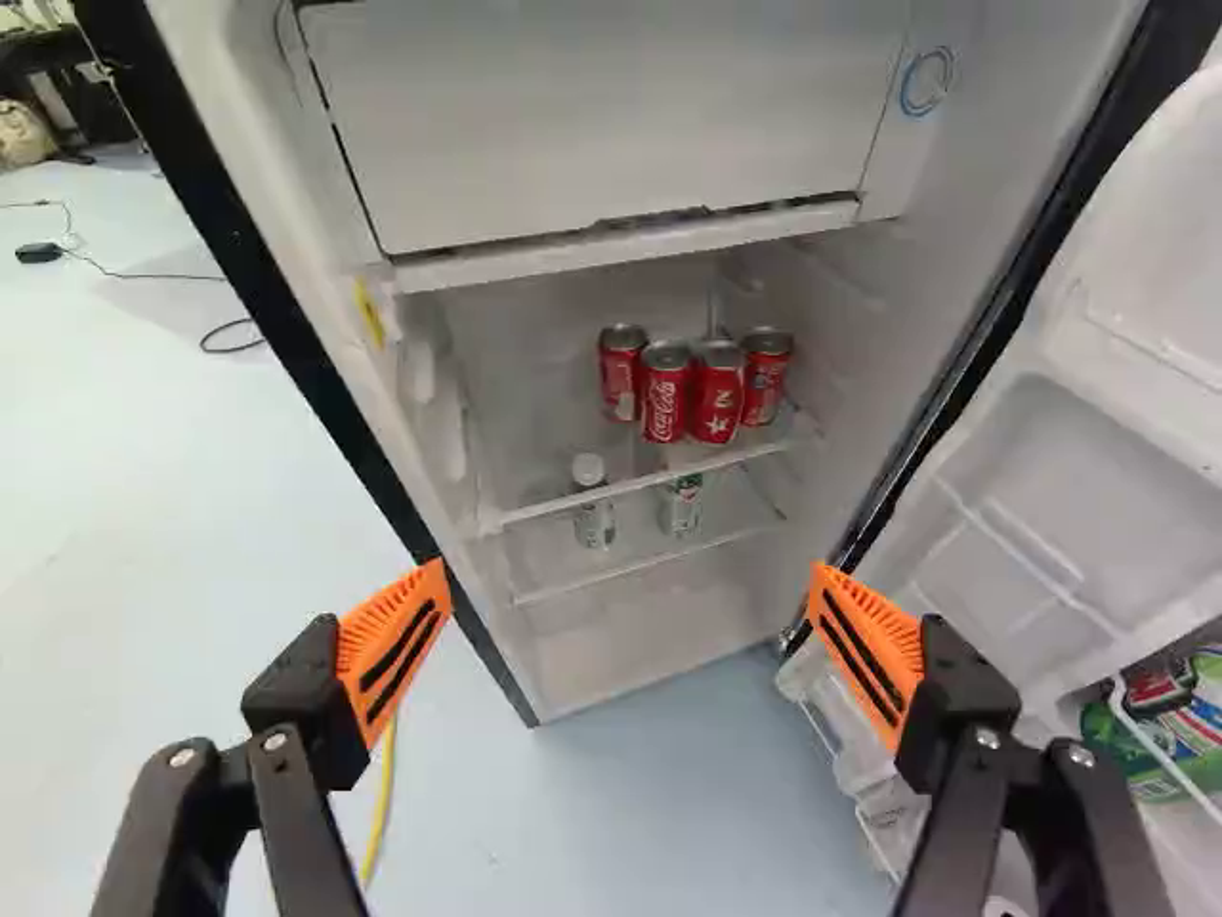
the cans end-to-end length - 10.8 cm
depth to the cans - 47.0 cm
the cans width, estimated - 5.1 cm
